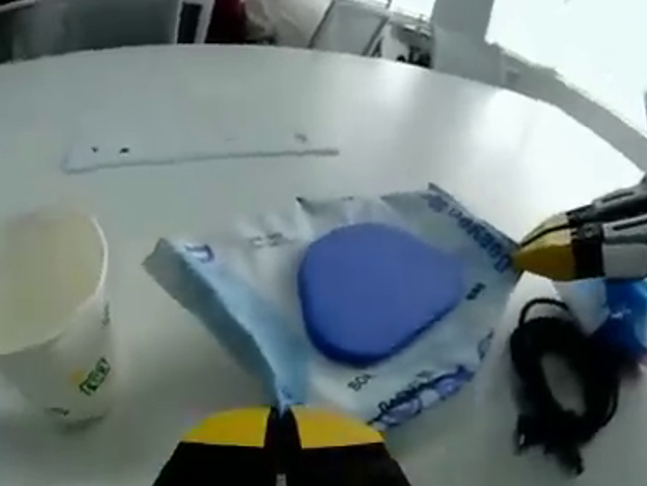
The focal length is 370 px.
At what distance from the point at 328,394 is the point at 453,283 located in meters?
0.093

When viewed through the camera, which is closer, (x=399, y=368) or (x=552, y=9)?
(x=399, y=368)

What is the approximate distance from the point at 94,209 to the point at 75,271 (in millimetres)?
154

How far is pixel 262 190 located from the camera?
30.0 centimetres

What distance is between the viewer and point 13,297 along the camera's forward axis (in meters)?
0.109

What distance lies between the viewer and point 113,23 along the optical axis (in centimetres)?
75.9

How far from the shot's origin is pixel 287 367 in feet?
0.421

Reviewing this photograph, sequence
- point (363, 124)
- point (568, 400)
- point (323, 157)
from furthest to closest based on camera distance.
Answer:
point (363, 124), point (323, 157), point (568, 400)

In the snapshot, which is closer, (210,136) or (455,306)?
(455,306)

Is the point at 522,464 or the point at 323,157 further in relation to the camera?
the point at 323,157

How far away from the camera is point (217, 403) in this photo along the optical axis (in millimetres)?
165

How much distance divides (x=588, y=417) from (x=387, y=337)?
164 mm

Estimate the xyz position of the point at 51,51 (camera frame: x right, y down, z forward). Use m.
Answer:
(-0.788, -0.558, 0.741)

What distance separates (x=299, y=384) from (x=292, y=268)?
0.058 metres

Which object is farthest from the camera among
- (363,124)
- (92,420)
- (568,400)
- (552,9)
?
(552,9)

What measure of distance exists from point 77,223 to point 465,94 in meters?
0.705

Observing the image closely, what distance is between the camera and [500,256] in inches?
8.44

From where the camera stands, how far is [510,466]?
0.153 metres

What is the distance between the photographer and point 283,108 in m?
0.435

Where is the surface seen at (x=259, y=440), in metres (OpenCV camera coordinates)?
(-0.017, 0.053, 0.087)

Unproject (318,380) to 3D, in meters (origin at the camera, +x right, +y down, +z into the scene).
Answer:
(-0.002, 0.053, 0.134)

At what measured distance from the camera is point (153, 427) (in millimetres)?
147

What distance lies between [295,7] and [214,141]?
3.498 feet
